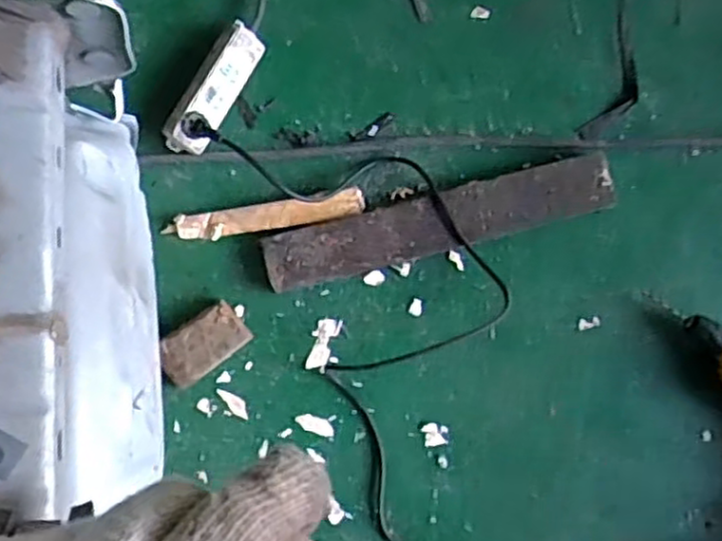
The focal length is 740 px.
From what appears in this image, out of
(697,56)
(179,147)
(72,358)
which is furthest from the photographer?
(697,56)

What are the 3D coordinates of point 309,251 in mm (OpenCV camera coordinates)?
(-67, -25, 950)

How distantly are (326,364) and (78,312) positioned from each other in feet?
1.36

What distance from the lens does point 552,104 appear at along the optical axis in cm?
104.6

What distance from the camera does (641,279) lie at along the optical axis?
100.8cm

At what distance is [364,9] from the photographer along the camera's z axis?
1037mm

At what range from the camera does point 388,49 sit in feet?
3.38

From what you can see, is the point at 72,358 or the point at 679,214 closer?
the point at 72,358

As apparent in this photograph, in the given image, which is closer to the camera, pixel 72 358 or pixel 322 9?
pixel 72 358

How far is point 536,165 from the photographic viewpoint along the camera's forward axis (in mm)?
1005

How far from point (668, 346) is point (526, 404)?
22.0 centimetres

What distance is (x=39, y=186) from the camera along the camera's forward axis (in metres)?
0.47

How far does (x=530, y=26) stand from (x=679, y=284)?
0.42 m

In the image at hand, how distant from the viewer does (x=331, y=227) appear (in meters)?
0.95

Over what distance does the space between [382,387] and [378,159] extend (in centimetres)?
30.7

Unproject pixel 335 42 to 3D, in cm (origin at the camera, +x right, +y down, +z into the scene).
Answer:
(-3.5, -31.9, 102.8)

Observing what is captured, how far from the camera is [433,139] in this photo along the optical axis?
3.329ft

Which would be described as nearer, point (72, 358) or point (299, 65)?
point (72, 358)

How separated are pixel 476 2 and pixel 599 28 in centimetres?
18.6

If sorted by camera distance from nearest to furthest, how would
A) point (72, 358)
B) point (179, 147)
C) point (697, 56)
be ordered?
1. point (72, 358)
2. point (179, 147)
3. point (697, 56)

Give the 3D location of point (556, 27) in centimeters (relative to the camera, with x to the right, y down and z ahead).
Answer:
(28.3, -35.3, 106.8)

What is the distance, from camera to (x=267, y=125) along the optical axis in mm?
1003

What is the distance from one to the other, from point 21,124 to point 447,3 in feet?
2.39
